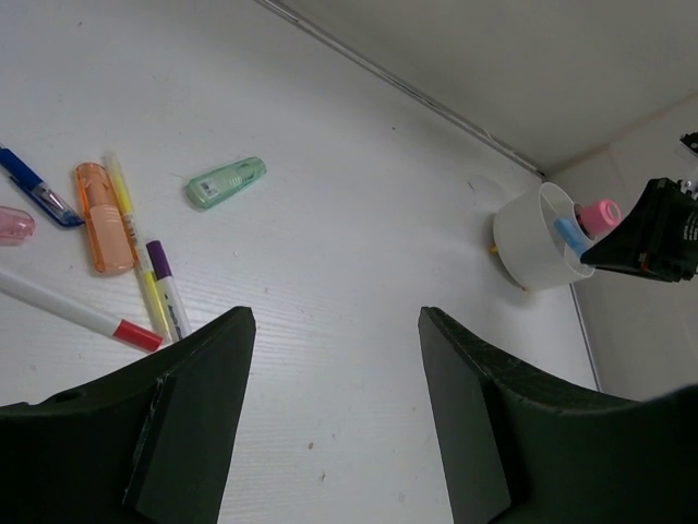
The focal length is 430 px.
Distance from the jaw tips to the thin yellow pen located at x=144, y=266 along the approach axis? 115 mm.
Distance between end-effector fingertips and the blue pen located at x=27, y=180? 259 mm.
From the jaws, how far left or right is the thin yellow pen located at x=144, y=266? Left 146 mm.
